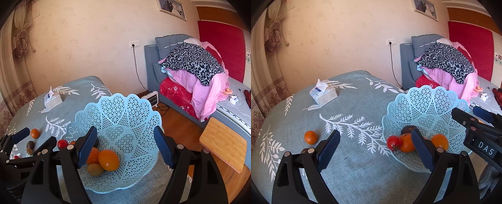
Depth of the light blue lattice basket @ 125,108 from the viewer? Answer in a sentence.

The camera depth at the light blue lattice basket @ 125,108 is 9.2 in.

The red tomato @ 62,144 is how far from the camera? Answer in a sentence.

From the lens, the red tomato @ 62,144 is about 6.0 in away.

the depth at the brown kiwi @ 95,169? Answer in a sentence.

Relative to the camera, the brown kiwi @ 95,169 sits at a depth of 5.1 in.

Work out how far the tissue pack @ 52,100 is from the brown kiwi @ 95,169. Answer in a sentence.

The tissue pack @ 52,100 and the brown kiwi @ 95,169 are 15.8 in apart.

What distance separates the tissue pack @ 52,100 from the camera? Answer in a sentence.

The depth of the tissue pack @ 52,100 is 14.5 in.

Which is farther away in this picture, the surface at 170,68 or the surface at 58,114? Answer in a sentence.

Between the surface at 170,68 and the surface at 58,114, the object deeper in the scene is the surface at 170,68.

